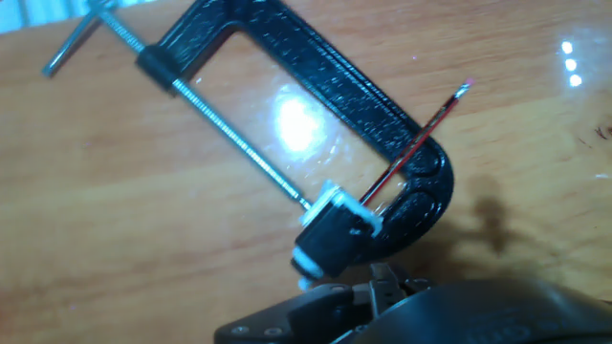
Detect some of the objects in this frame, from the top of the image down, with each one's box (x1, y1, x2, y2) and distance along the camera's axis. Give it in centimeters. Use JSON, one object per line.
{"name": "black plastic part", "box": [158, 0, 453, 263], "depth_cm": 39.6}
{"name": "black plastic part", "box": [136, 45, 181, 91], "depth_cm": 38.6}
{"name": "red pencil", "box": [361, 78, 473, 205], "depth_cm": 38.9}
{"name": "black plastic part", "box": [295, 203, 373, 277], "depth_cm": 33.2}

